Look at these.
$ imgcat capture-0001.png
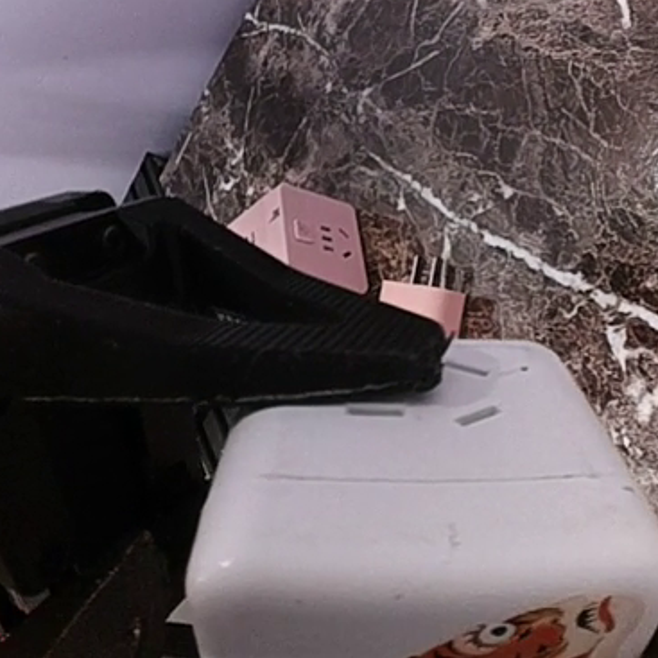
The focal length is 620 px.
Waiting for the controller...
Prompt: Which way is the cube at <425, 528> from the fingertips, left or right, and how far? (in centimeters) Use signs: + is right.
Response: 0.5

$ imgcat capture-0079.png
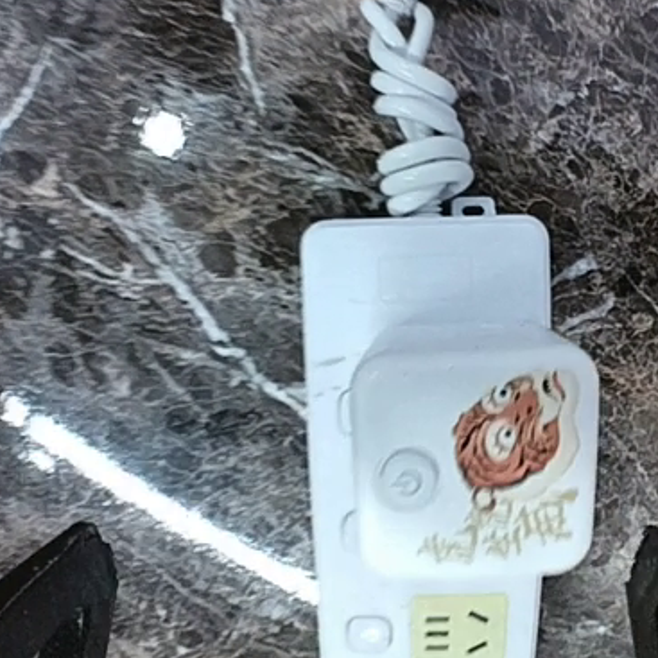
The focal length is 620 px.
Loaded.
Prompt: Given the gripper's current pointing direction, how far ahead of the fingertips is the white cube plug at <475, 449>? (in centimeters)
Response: 3.7

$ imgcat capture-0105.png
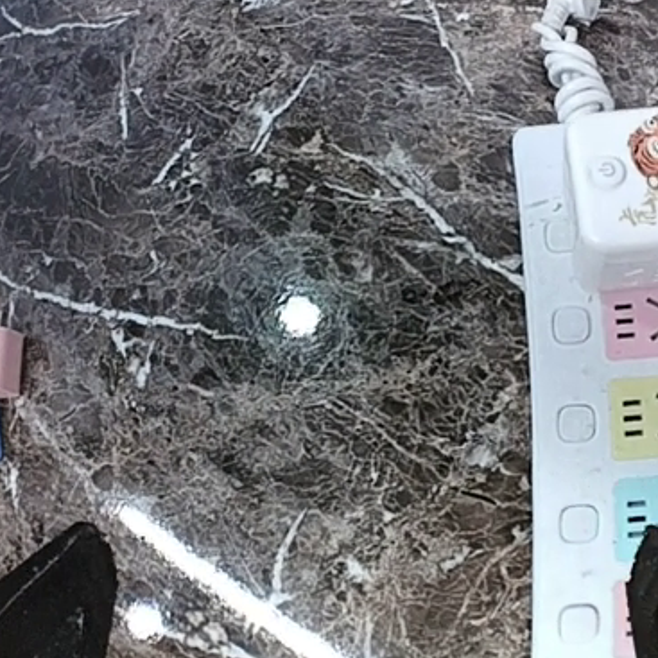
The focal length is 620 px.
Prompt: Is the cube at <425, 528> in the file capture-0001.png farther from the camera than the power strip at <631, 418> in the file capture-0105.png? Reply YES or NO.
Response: NO

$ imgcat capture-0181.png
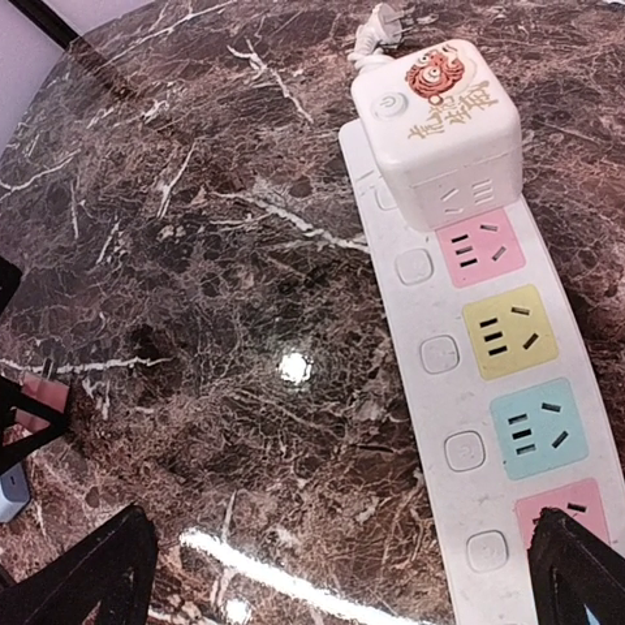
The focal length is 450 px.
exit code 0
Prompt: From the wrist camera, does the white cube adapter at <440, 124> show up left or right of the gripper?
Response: right

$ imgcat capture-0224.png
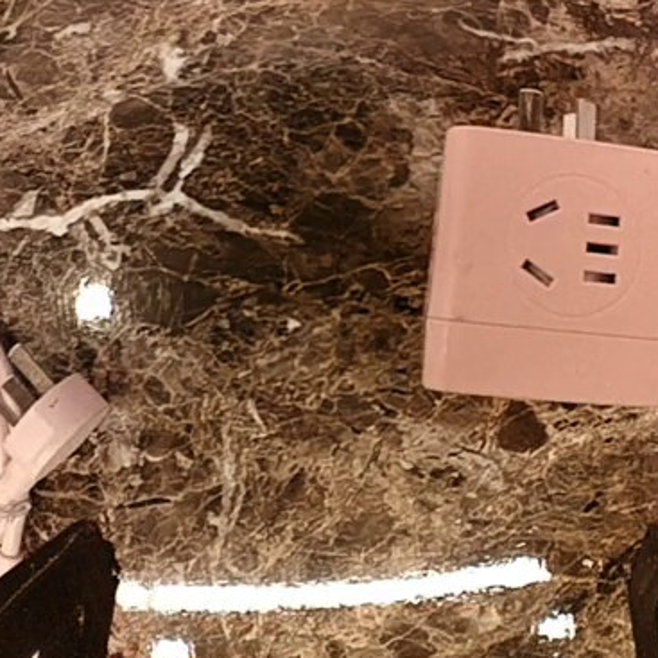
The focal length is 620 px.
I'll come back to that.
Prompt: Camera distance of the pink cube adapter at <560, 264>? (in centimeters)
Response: 12.9

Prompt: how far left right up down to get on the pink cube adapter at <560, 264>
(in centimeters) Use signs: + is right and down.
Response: 4.0, -3.0

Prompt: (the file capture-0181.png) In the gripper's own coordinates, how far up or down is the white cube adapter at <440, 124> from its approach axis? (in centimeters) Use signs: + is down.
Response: -8.5

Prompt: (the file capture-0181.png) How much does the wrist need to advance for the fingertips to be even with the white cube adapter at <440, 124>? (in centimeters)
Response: 10.1

